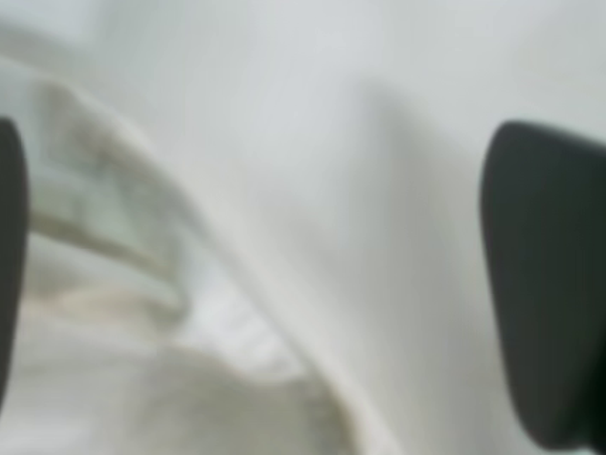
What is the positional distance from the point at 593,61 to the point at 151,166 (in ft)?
0.323

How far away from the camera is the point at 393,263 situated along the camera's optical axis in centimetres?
16.9

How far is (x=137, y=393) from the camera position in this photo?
17.3cm

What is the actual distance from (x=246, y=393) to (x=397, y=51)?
8.2 centimetres

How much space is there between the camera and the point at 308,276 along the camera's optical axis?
0.171m

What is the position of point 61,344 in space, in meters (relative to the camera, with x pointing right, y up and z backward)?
(-0.056, -0.027, -0.176)

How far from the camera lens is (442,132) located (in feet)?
0.559

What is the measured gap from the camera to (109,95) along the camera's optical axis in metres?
0.177

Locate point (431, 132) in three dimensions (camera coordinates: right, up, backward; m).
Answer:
(0.028, 0.021, -0.171)

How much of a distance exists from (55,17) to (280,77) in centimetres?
5.7

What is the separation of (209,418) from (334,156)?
6.4 cm

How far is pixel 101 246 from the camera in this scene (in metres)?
0.175

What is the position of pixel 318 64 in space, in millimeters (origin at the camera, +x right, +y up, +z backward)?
(3, 37, -174)

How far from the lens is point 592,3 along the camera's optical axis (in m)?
0.169

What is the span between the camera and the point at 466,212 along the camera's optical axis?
16.8 cm

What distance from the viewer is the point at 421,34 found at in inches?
6.78
